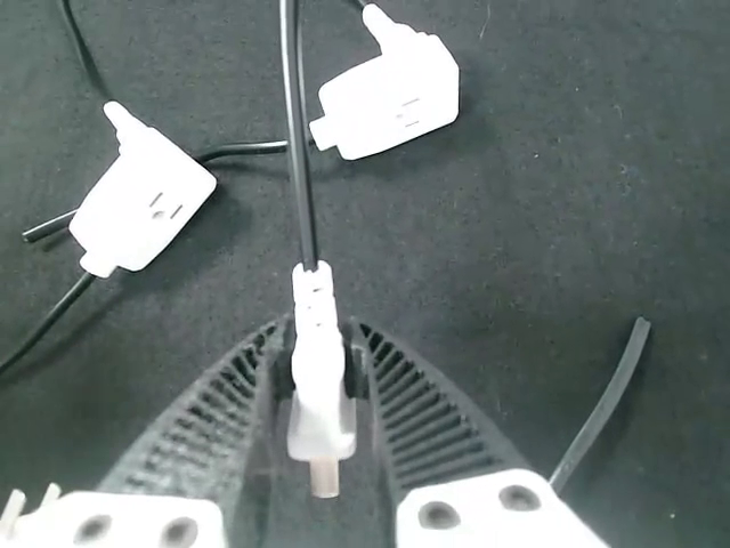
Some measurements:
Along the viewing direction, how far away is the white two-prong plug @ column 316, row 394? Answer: 115 mm
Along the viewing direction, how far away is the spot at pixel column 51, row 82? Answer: 243 mm
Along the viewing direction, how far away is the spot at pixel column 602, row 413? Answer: 169 mm
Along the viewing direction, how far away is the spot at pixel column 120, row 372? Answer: 197 mm
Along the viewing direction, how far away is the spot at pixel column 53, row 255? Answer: 216 mm
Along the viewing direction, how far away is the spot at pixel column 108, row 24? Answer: 247 mm
